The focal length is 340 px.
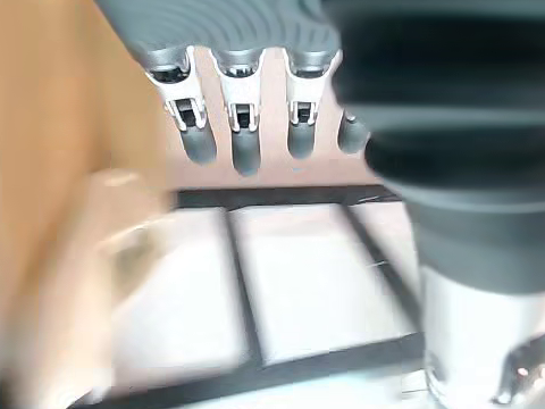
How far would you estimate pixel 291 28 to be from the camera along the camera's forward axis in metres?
0.068

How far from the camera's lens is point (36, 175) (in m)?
0.194

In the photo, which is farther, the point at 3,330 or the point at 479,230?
the point at 3,330

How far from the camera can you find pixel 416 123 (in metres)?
0.055

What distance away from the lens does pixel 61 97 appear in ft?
0.779

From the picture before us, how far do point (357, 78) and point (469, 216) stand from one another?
0.096 ft

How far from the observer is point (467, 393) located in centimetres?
7.2

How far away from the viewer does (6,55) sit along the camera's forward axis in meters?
0.171

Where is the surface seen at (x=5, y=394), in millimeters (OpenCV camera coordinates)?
(-141, 100, 175)

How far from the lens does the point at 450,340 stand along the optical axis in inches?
2.97

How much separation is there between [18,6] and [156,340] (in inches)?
8.67

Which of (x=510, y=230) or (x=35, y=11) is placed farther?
(x=35, y=11)

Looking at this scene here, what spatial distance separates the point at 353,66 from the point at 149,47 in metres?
0.048

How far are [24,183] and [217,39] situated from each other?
0.166 metres

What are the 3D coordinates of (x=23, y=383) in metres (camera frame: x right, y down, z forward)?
(-0.119, 0.085, 0.158)

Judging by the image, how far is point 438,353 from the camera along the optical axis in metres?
0.078

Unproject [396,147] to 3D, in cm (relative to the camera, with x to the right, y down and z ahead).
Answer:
(2.2, -1.0, 6.1)

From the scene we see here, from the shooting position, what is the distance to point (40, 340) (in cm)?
16.4

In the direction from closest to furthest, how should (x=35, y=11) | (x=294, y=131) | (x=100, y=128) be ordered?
1. (x=294, y=131)
2. (x=35, y=11)
3. (x=100, y=128)

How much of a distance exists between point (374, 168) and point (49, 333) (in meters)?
0.180

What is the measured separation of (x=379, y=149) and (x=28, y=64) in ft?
0.698

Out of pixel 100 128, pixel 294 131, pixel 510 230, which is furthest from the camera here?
pixel 100 128

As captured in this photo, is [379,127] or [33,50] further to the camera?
[33,50]
